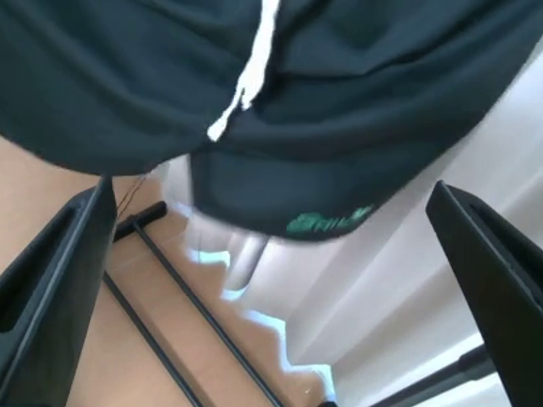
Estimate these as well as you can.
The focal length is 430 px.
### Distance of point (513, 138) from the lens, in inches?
around 20.5 inches

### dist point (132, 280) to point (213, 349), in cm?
around 30.4 centimeters

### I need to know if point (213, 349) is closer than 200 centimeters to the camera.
yes

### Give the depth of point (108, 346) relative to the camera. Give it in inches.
around 42.4 inches

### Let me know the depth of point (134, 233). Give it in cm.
around 129.7 centimeters

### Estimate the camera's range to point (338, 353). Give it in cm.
around 108.0 centimeters

